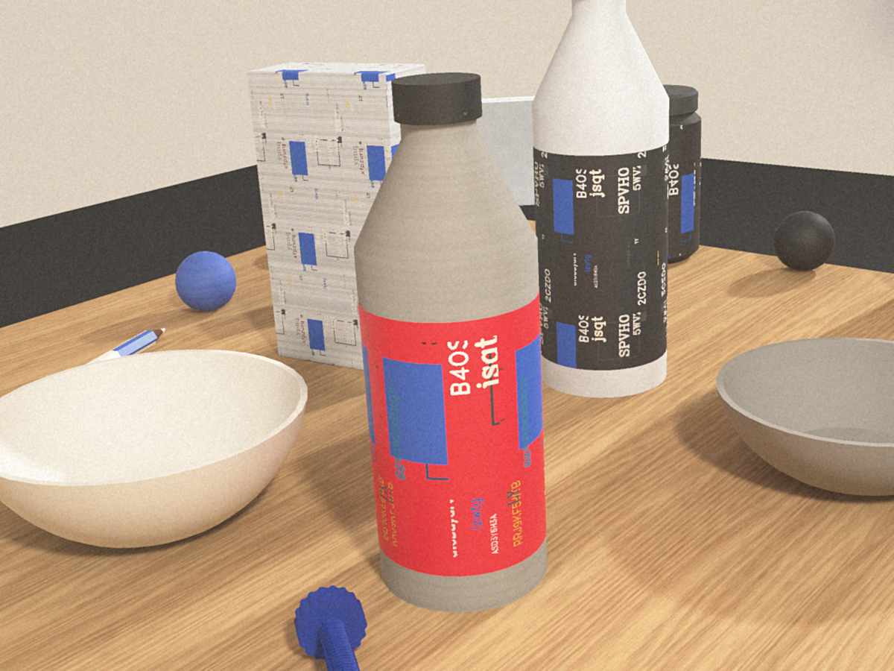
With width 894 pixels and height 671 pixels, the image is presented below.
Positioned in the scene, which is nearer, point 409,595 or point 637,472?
point 409,595

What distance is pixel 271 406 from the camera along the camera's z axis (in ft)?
1.74

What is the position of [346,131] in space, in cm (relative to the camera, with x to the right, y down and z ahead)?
(-5.2, -10.6, 60.3)

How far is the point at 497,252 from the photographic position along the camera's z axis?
1.245 ft

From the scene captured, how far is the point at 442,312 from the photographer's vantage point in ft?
1.25

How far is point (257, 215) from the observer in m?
5.04

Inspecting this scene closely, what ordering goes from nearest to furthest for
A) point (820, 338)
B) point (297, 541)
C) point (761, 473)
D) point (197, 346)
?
1. point (297, 541)
2. point (761, 473)
3. point (820, 338)
4. point (197, 346)

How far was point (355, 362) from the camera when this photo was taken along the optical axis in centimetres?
65.1

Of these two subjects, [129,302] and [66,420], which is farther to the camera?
[129,302]

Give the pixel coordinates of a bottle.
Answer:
(452, 361)

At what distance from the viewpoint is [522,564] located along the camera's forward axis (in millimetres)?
421

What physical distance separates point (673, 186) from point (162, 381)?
0.39m

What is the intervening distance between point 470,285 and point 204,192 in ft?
17.57

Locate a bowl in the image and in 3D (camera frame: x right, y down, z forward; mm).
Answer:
[147,438], at (-142, 48, 545)

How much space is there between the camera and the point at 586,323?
22.97 inches

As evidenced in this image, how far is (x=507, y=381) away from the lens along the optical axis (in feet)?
1.29

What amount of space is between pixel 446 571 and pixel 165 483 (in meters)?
0.11

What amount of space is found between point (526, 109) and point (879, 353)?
1663mm

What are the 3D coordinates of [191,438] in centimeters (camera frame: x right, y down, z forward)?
(-12.1, 4.8, 54.5)
